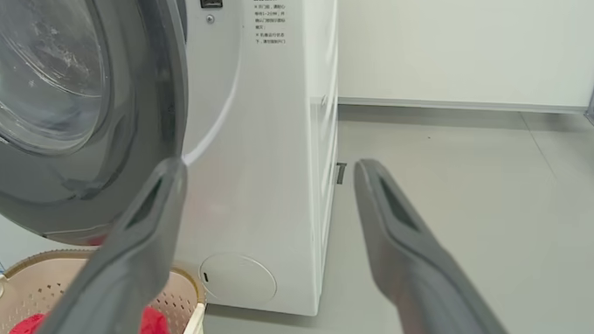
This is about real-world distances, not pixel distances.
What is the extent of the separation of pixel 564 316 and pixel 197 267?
0.53 m

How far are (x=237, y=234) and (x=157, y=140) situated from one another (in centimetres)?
23.7

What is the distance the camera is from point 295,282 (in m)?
0.58

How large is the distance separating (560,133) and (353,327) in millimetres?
775

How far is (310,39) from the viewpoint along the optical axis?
0.41m

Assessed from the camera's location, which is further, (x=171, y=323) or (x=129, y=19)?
(x=171, y=323)

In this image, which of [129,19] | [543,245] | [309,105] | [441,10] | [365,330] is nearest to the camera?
[129,19]

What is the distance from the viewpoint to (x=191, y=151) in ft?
1.62

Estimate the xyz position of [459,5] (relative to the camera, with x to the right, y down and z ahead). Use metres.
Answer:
(0.337, -0.341, 0.933)

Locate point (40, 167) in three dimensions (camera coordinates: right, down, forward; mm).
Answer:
(-293, -1, 465)

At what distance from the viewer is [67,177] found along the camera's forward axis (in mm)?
454

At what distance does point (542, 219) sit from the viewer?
2.737 feet

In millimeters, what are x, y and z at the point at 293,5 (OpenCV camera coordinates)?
(-3, -145, 384)

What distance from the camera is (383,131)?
1131 millimetres

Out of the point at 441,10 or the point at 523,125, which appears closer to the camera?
the point at 441,10

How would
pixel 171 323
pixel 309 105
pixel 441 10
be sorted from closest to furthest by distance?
pixel 309 105 → pixel 171 323 → pixel 441 10

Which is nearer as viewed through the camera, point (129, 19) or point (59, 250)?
point (129, 19)

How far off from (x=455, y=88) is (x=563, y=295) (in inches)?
20.52

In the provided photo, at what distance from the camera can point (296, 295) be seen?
1.969 feet

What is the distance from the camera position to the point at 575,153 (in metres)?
1.01

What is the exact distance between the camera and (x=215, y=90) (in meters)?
0.46

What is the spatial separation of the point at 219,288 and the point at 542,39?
0.84 m

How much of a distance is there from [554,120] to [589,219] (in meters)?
0.40
